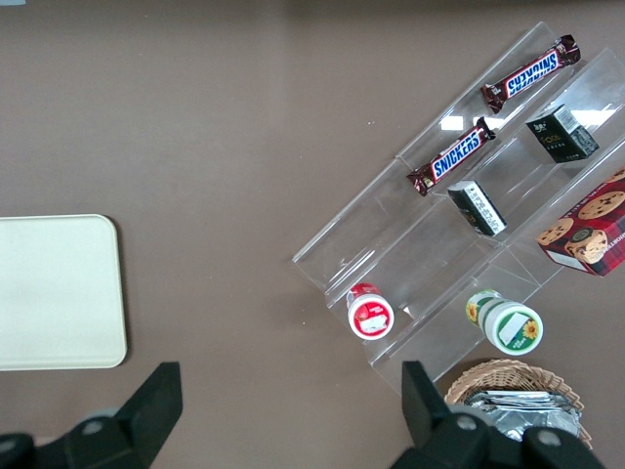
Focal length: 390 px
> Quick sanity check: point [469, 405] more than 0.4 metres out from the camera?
Yes.
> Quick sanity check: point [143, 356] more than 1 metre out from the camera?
No.
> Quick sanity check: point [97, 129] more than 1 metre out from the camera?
No.
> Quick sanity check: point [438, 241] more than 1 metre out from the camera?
No.
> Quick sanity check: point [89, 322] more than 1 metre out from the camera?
No.
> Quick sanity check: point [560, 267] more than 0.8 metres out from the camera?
No.
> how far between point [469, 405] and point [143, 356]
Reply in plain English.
About 0.532 metres apart.
